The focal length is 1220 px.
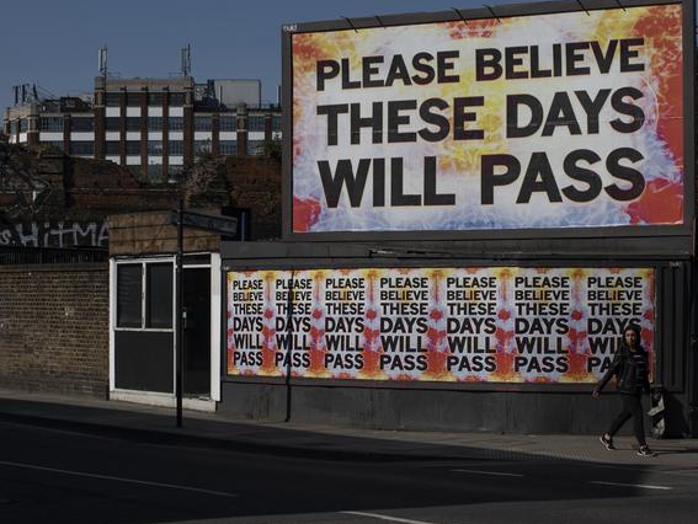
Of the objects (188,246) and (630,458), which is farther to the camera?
(188,246)

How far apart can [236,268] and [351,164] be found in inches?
111

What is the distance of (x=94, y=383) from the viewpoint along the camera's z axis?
25.7 metres

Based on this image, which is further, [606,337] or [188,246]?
[188,246]

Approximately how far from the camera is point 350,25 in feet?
70.5

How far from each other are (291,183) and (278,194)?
58.3ft

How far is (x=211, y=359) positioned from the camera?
895 inches

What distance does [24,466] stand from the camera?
48.9 feet

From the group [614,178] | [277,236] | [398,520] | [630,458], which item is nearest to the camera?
[398,520]

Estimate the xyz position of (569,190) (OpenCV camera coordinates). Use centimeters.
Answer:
(363, -119, 2012)

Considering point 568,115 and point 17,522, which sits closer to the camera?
point 17,522

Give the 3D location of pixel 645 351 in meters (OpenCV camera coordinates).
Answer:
(4.51, 1.36, 18.59)

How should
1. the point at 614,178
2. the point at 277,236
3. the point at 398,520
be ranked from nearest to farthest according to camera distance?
1. the point at 398,520
2. the point at 614,178
3. the point at 277,236

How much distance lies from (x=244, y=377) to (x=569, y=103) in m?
7.46

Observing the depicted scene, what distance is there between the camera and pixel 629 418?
1885 centimetres

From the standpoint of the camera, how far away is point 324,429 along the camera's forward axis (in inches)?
794

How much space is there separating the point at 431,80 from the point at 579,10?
2.72 metres

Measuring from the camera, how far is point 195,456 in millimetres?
16889

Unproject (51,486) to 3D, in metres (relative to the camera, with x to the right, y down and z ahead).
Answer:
(-3.19, 2.41, 13.16)

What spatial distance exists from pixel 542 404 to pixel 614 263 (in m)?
2.51

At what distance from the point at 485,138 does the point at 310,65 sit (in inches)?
138

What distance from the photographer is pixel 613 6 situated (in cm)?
1982

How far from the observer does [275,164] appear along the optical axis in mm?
39856
